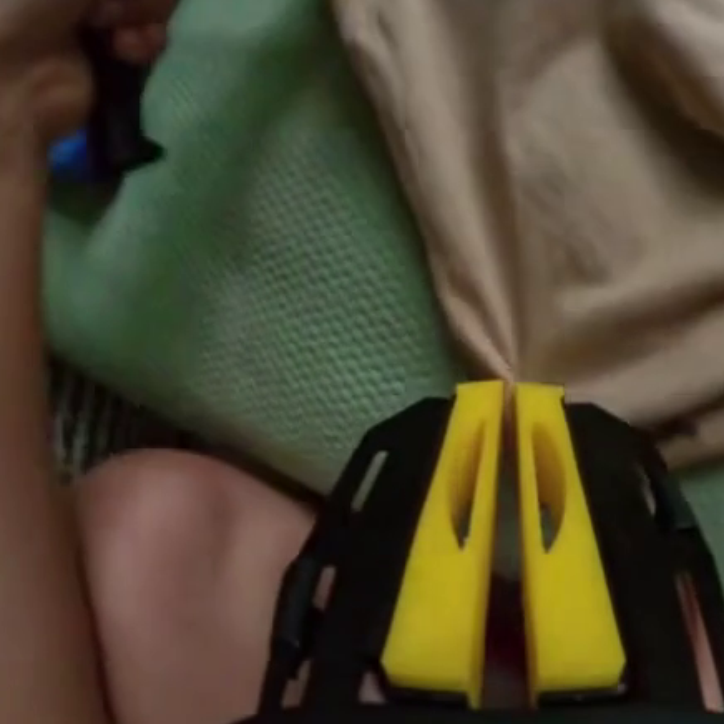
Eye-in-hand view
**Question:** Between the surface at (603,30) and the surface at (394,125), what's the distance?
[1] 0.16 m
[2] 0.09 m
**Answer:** 2

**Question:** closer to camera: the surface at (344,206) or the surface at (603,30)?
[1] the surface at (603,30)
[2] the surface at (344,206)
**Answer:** 1

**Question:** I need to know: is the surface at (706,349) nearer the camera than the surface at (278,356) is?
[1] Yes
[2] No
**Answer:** 1

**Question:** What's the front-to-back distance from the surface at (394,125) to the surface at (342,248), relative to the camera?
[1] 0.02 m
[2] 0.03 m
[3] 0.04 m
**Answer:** 3

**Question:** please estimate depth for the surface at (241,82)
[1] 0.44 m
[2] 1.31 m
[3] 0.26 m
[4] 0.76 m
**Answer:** 3

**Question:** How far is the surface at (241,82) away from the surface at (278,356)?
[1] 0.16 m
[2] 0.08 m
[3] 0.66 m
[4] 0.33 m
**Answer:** 1

